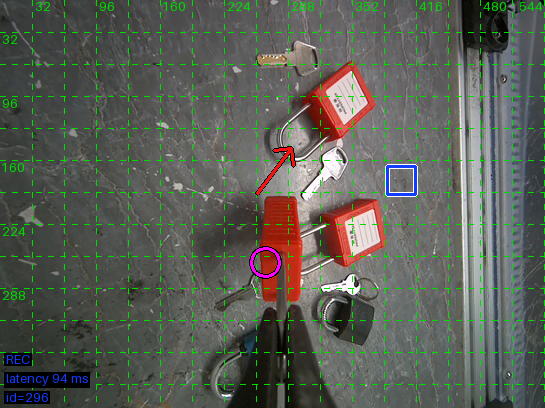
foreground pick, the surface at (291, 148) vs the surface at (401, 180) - the surface at (291, 148)
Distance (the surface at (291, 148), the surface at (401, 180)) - 12 centimetres
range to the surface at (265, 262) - 11 centimetres
